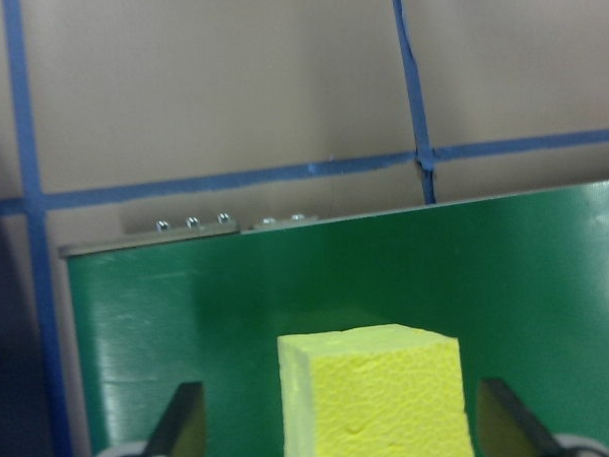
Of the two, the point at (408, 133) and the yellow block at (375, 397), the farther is the point at (408, 133).
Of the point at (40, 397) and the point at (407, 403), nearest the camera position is the point at (407, 403).
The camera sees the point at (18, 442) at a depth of 0.257 m.
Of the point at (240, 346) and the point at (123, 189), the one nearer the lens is the point at (240, 346).
